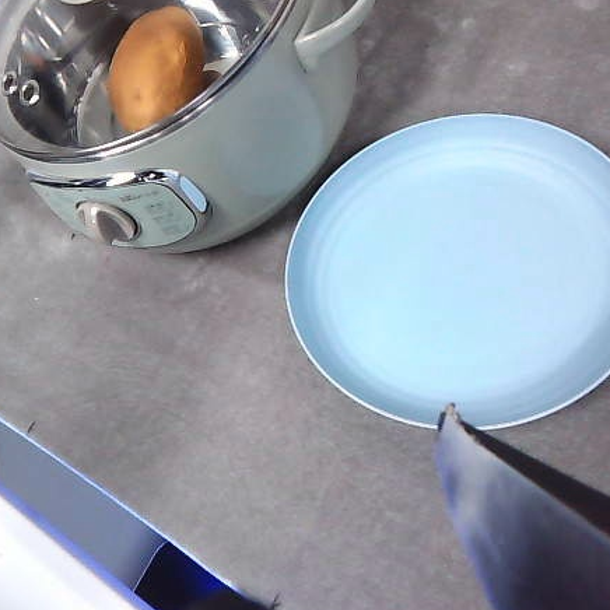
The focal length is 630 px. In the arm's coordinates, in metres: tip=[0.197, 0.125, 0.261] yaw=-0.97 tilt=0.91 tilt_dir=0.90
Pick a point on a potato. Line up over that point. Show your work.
Potato: at (154, 67)
Going straight down, the gripper lands at: (378, 561)
Gap right in the picture ≈ -0.097 m
Gap up in the picture ≈ 0.292 m
Picture right, in the arm's axes = (cos(yaw), sin(yaw)) = (cos(-0.97), sin(-0.97)) = (0.565, -0.825)
Picture up, in the arm's axes = (-sin(yaw), cos(yaw)) = (0.825, 0.565)
Move = gap right × picture right + gap up × picture up = -0.097 × (0.565, -0.825) + 0.292 × (0.825, 0.565) = (0.186, 0.245) m
Target = tip + move = (0.197, 0.125) + (0.186, 0.245) = (0.383, 0.370) m
Length of the move = √(0.186² + 0.245²) = 0.308 m
Lined up to begin with (within 0.02 m)? 0.308 ≥ 0.02, so no
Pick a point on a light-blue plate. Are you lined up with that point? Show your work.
Light-blue plate: at (473, 267)
Going straight down, the gripper lands at: (378, 561)
Gap right in the picture ≈ 0.076 m
Gap up in the picture ≈ 0.161 m
Picture right, in the arm's axes = (cos(yaw), sin(yaw)) = (cos(-0.97), sin(-0.97)) = (0.565, -0.825)
Picture up, in the arm's axes = (-sin(yaw), cos(yaw)) = (0.825, 0.565)
Move = gap right × picture right + gap up × picture up = 0.076 × (0.565, -0.825) + 0.161 × (0.825, 0.565) = (0.176, 0.028) m
Target = tip + move = (0.197, 0.125) + (0.176, 0.028) = (0.373, 0.153) m
Length of the move = √(0.176² + 0.028²) = 0.178 m
Lined up (within 0.02 m)? 0.178 ≥ 0.02, so no
